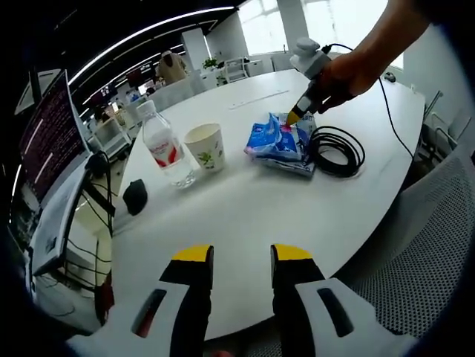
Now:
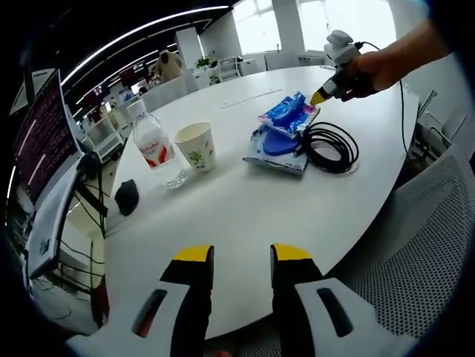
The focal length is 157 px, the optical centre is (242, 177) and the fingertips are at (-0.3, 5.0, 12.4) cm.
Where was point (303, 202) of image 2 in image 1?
[310, 204]
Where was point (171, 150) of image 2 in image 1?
[181, 151]
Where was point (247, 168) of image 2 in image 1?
[256, 169]
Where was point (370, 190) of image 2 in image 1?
[376, 194]
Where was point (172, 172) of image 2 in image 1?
[181, 173]
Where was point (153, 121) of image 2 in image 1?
[162, 122]
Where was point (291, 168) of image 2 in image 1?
[300, 169]
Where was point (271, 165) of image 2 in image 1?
[280, 166]
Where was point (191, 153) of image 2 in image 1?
[200, 154]
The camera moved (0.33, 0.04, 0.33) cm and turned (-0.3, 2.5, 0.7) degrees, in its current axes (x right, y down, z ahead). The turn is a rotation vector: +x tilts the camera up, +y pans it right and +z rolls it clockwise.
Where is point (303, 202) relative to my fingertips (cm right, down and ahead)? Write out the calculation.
Same point in image 1: (310, 204)
Lens distortion: small
With the camera's turn undone = (310, 204) rotated by (0.3, -2.5, -0.7) degrees = (302, 202)
Disparity in x = 302 - 303 = -1 px, too small to triangulate
Estimated depth ≈ 21.2 cm
Right of the camera ≈ 8.8 cm
Down from the camera ≈ 3.7 cm
From the fingertips = (right, down, depth) - fingertips = (8.8, 3.7, 21.2) - (-0.3, 5.0, 12.4) = (9.1, -1.3, 8.8) cm
Would closing now pinch that exact spot? no
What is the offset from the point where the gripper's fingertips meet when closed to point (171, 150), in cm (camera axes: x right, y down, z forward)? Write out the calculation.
Same point in image 1: (181, 151)
Lens distortion: small
With the camera's turn undone = (181, 151) rotated by (0.3, -2.5, -0.7) degrees = (173, 150)
Disparity in x = 173 - 171 = 2 px, too small to triangulate
Estimated depth ≈ 24.8 cm
Right of the camera ≈ -12.0 cm
Down from the camera ≈ -4.6 cm
From the fingertips = (right, down, depth) - fingertips = (-12.0, -4.6, 24.8) - (-0.3, 5.0, 12.4) = (-11.7, -9.6, 12.4) cm
Would closing now pinch that exact spot? no
